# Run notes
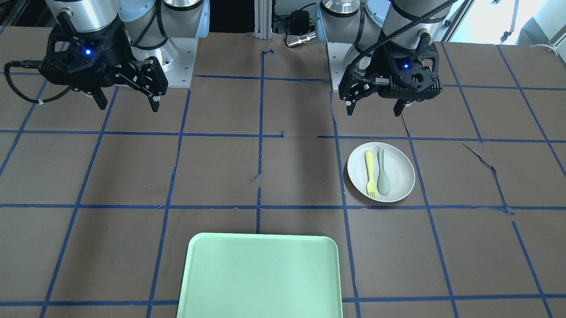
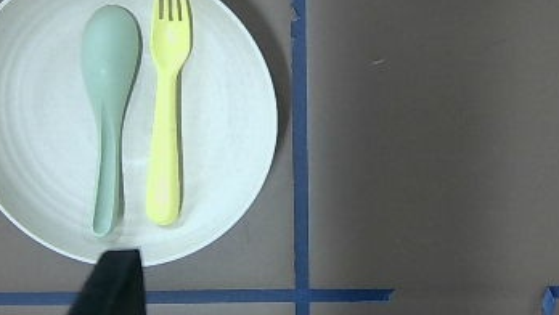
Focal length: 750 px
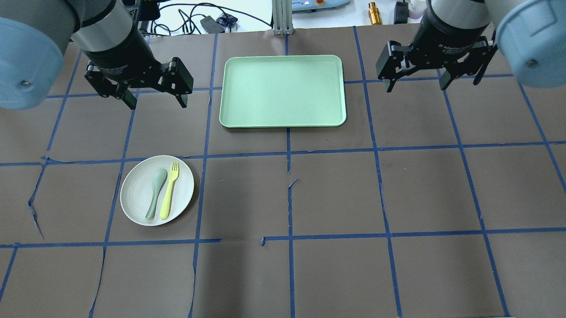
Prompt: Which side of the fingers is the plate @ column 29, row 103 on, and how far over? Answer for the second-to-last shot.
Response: Just about 205 mm left.

